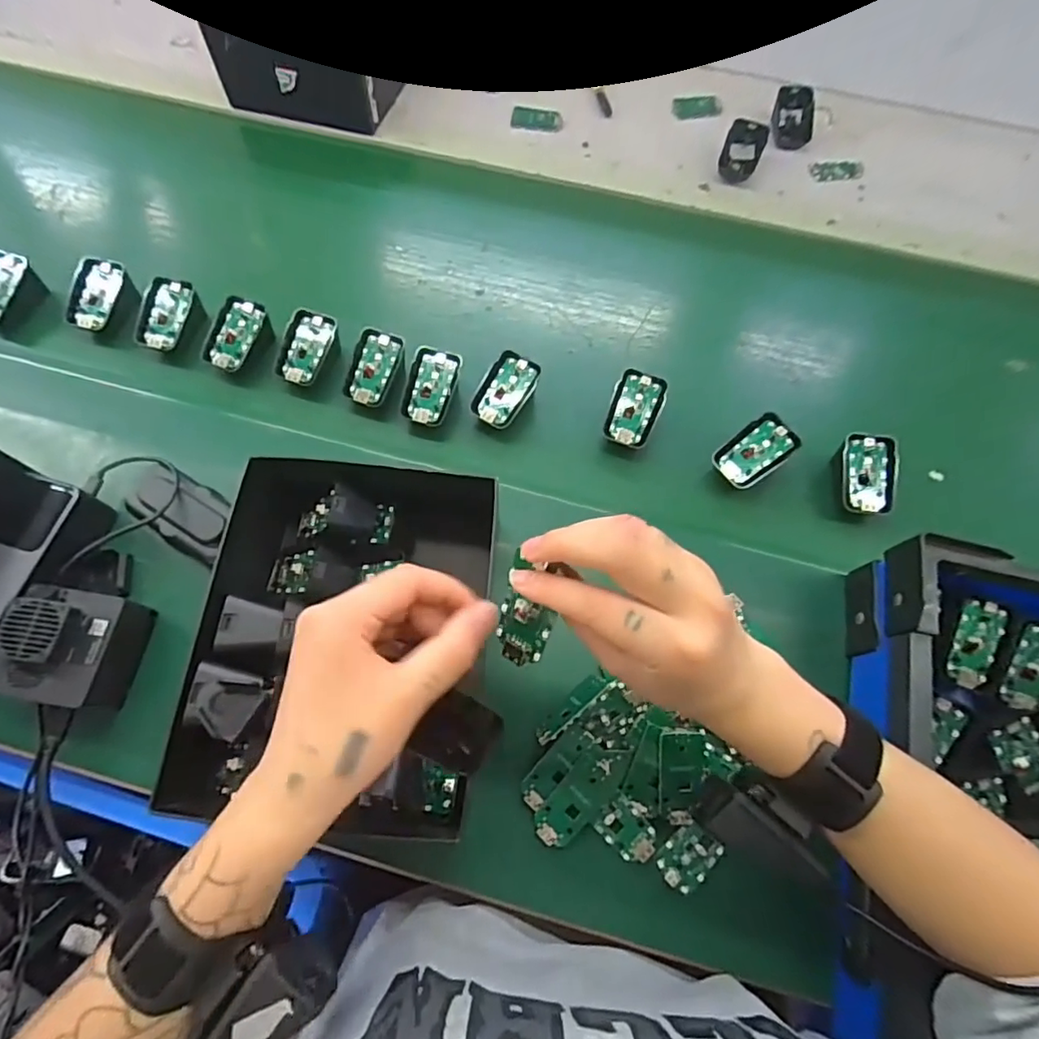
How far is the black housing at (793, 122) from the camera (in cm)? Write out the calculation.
Opposite edges: (794, 85), (790, 151)
Physical span ≈ 8.3 cm
Span in the image = √((794 − 790)² + (151 − 85)²) = 66 px
Focal length ≈ 560 px
Depth = focal length × physical span / span in the image = 560 × 8.3 / 66 = 70.4 cm
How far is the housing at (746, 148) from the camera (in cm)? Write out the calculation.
Opposite edges: (754, 120), (729, 184)
Physical span ≈ 8.1 cm
Span in the image = √((754 − 729)² + (184 − 120)²) = 69 px
Depth = focal length × physical span / span in the image = 560 × 8.1 / 69 = 65.7 cm
